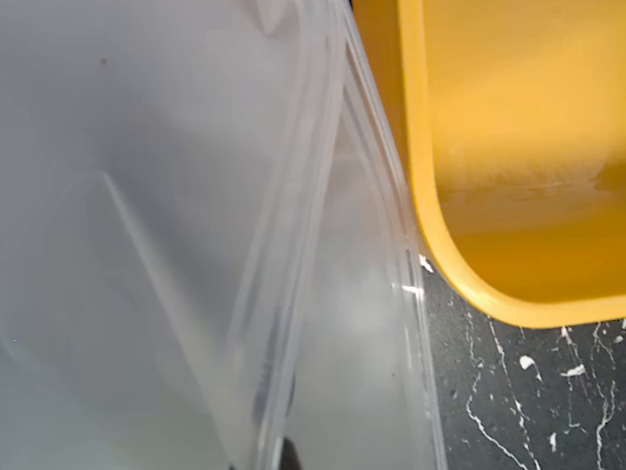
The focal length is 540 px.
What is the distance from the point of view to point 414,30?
0.508ft

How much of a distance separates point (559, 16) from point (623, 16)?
1.53 inches

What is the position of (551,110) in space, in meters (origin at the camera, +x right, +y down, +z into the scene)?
(0.110, -0.056, 0.257)

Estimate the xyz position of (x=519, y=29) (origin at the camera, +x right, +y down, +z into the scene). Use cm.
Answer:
(9.3, -8.9, 24.4)

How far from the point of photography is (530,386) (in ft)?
0.924

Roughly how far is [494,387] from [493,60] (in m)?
0.143

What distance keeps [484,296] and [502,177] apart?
0.333ft

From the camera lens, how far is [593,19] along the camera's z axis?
0.850 feet

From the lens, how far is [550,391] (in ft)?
0.940

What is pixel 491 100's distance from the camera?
0.244 meters

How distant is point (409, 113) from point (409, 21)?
0.025 metres

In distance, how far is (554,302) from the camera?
18.3 cm

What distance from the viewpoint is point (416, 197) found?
0.156 m

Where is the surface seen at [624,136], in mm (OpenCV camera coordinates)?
(152, -47, 275)

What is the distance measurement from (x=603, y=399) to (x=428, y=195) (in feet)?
0.659

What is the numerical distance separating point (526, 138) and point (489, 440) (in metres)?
0.135

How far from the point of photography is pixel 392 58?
0.164 metres

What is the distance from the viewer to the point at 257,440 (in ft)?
0.314
